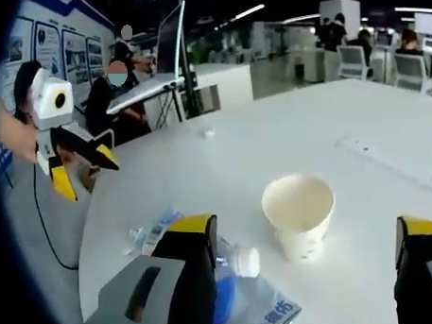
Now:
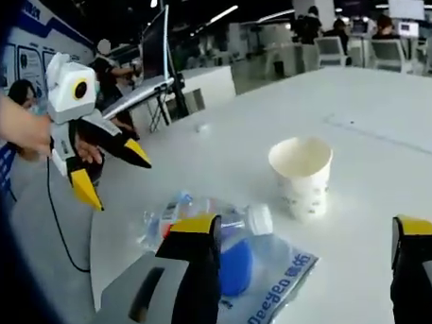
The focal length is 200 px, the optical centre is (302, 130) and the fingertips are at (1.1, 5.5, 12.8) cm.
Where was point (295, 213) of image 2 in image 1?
[287, 254]
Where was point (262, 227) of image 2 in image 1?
[247, 270]
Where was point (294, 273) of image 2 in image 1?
[274, 320]
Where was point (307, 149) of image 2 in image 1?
[307, 195]
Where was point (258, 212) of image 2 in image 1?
[246, 254]
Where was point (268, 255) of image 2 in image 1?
[251, 296]
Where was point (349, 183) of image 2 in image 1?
[351, 226]
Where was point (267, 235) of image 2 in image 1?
[252, 278]
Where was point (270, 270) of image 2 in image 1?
[251, 310]
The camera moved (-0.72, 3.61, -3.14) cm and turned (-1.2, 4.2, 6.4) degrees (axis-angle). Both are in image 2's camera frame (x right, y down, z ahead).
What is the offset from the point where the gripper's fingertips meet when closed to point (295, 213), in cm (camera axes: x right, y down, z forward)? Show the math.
Match in image 1: (287, 254)
Lens distortion: too large to triangulate
Estimated depth: about 21.5 cm
Right of the camera: about -0.8 cm
Down from the camera: about 9.4 cm
From the fingertips = (right, down, depth) - fingertips = (-0.8, 9.4, 21.5) - (1.1, 5.5, 12.8) = (-1.9, 3.9, 8.7) cm
Would closing now pinch that exact spot? no
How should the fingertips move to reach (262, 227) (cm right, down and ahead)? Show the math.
Match in image 1: (247, 270)
Lens distortion: too large to triangulate
Estimated depth: about 16.9 cm
Right of the camera: about -3.8 cm
Down from the camera: about 9.0 cm
From the fingertips = (right, down, depth) - fingertips = (-3.8, 9.0, 16.9) - (1.1, 5.5, 12.8) = (-4.9, 3.5, 4.1) cm
Would closing now pinch that exact spot? no
